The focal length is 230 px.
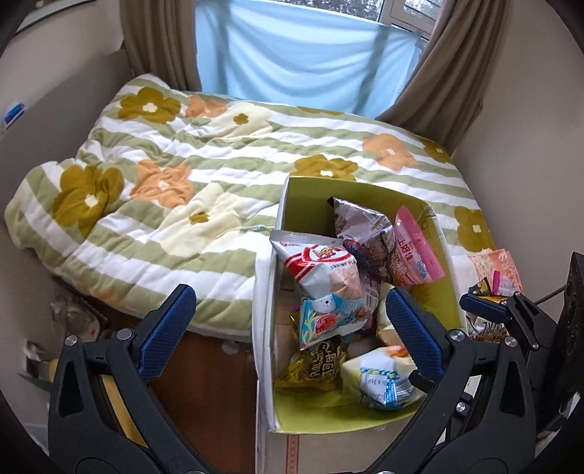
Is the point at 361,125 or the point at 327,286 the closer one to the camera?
the point at 327,286

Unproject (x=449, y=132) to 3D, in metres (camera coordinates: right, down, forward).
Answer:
(1.103, -0.649, 1.204)

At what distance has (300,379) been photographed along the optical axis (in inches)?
9.78

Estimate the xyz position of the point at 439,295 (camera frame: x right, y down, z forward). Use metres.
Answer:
(0.235, 0.114, 0.293)

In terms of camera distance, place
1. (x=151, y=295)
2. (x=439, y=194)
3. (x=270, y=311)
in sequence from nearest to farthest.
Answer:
(x=270, y=311) → (x=151, y=295) → (x=439, y=194)

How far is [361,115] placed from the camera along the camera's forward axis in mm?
1305

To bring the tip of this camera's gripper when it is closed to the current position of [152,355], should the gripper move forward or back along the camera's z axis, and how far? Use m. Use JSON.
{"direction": "back", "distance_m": 0.063}

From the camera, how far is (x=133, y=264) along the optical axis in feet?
1.68

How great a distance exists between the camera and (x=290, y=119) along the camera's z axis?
1.05 m

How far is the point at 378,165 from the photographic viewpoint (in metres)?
0.96

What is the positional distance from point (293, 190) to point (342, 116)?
40.18 inches

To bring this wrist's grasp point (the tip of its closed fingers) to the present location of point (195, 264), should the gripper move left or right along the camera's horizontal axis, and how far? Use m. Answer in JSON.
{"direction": "left", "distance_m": 0.264}

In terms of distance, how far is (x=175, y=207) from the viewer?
2.213ft

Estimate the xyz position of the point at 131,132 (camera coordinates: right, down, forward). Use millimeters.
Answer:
(-642, -368, 668)

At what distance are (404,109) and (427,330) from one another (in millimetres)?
1501

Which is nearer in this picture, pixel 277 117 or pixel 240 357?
pixel 240 357

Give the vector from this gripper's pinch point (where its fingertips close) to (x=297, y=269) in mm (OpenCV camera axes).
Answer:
(5, 9, 91)

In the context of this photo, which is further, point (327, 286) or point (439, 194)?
point (439, 194)

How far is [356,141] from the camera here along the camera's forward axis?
1.04 meters

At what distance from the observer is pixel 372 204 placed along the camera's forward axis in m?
0.36

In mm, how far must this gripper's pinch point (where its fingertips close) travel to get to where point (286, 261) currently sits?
97

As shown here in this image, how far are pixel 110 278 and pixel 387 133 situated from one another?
1.41 m

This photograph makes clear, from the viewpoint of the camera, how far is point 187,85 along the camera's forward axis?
3.334 feet

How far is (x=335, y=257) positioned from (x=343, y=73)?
4.245ft

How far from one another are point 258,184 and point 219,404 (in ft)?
3.02

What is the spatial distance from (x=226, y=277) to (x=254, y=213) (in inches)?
9.25

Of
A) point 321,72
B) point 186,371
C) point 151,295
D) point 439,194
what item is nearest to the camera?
point 151,295
